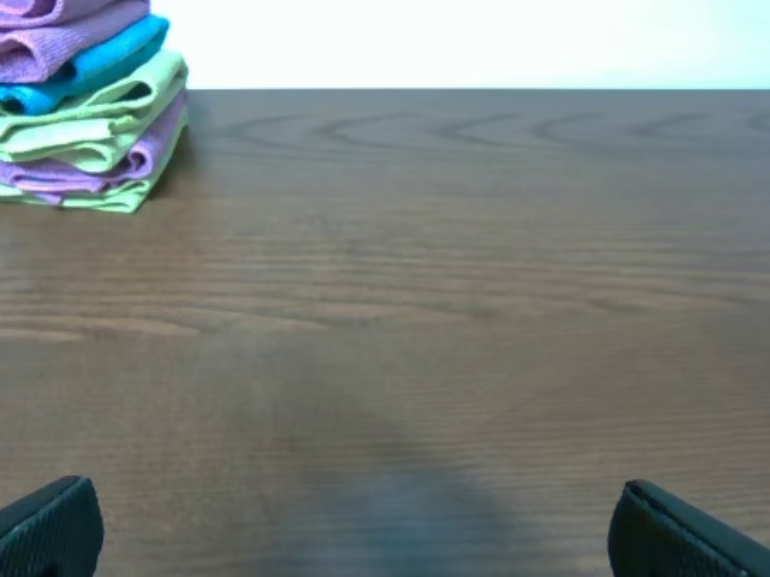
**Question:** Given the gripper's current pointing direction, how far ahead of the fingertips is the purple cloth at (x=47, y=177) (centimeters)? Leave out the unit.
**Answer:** 31.0

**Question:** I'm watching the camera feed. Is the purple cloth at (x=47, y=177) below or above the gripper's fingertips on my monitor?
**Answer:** above

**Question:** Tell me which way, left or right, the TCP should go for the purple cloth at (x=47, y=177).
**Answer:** left

